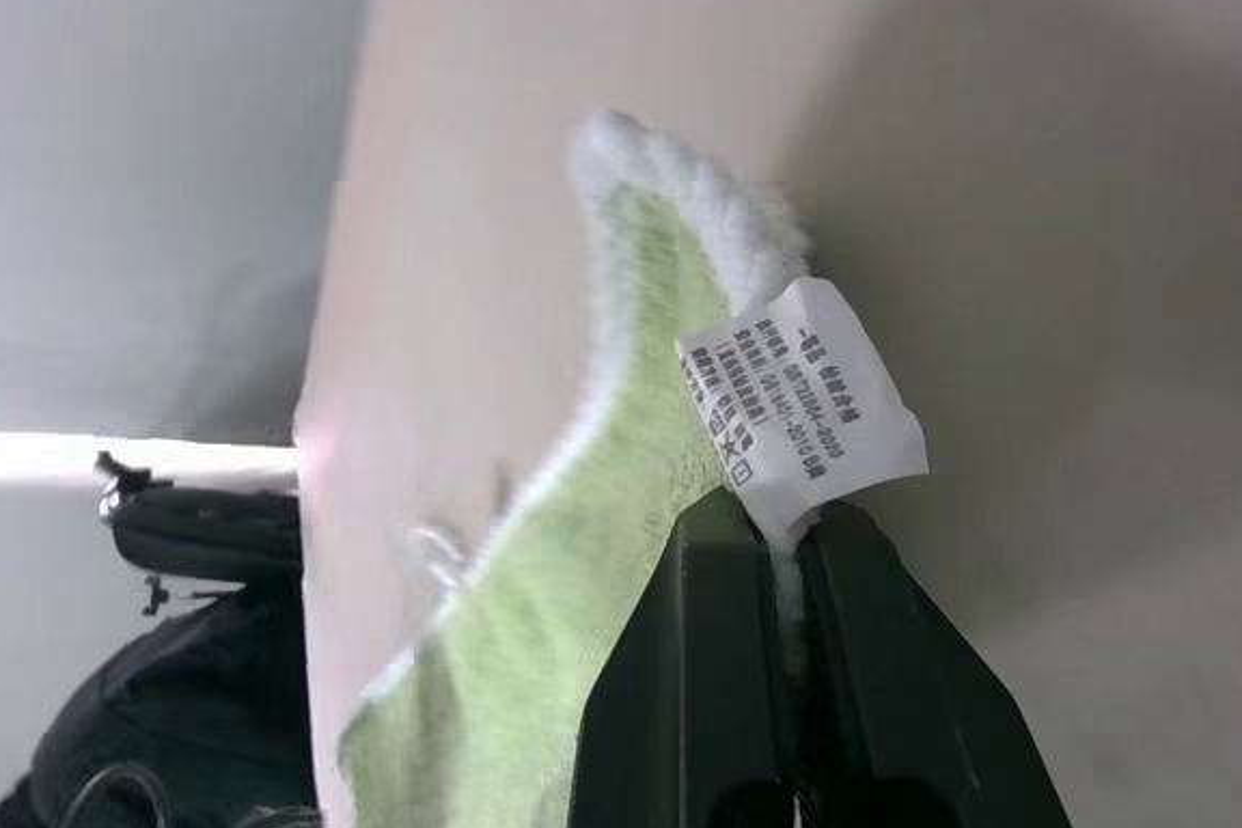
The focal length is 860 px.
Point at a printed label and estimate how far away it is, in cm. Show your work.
Pixel: (803, 402)
Edges: (720, 457), (882, 362)
Size in pixels = sqrt((882 - 720)**2 + (457 - 362)**2) = 188 px
Actual size ~ 1.8 cm
Depth = focal length * actual size / size in pixels = 860 * 1.8 / 188 = 8.2 cm
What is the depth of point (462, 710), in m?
0.236
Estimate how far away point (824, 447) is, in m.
0.081
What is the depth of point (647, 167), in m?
0.115
